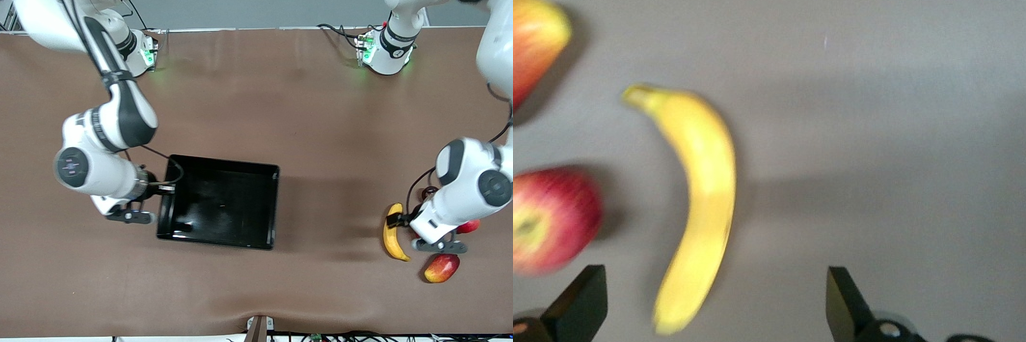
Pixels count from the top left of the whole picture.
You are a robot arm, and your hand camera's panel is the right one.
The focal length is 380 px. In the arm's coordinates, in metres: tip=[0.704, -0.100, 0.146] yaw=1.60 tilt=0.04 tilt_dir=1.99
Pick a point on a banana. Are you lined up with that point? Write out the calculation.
Banana: pixel (700, 198)
Spot straight below the gripper: (720, 219)
Offset right in the picture ≈ -0.014 m
Offset up in the picture ≈ 0.015 m
Picture right, in the arm's axes = (cos(yaw), sin(yaw)) = (cos(1.60), sin(1.60)) = (-0.029, 1.000)
Picture up, in the arm's axes = (-sin(yaw), cos(yaw)) = (-1.000, -0.029)
Move = offset right · picture right + offset up · picture up = -0.014 · (-0.029, 1.000) + 0.015 · (-1.000, -0.029) = (-0.015, -0.014) m
New position = tip + move = (0.704, -0.100) + (-0.015, -0.014) = (0.689, -0.114) m
Distance to move = √((-0.015)² + (-0.014)²) = 0.021 m
Lined up (within 0.02 m)? 0.021 ≥ 0.02, so no
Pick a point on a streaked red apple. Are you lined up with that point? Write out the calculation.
Streaked red apple: pixel (540, 220)
Spot straight below the gripper: (720, 219)
Offset right in the picture ≈ -0.114 m
Offset up in the picture ≈ 0.010 m
Picture right, in the arm's axes = (cos(yaw), sin(yaw)) = (cos(1.60), sin(1.60)) = (-0.029, 1.000)
Picture up, in the arm's axes = (-sin(yaw), cos(yaw)) = (-1.000, -0.029)
Move = offset right · picture right + offset up · picture up = -0.114 · (-0.029, 1.000) + 0.010 · (-1.000, -0.029) = (-0.007, -0.114) m
New position = tip + move = (0.704, -0.100) + (-0.007, -0.114) = (0.697, -0.214) m
Distance to move = √((-0.007)² + (-0.114)²) = 0.114 m
Lined up (within 0.02 m)? 0.114 ≥ 0.02, so no
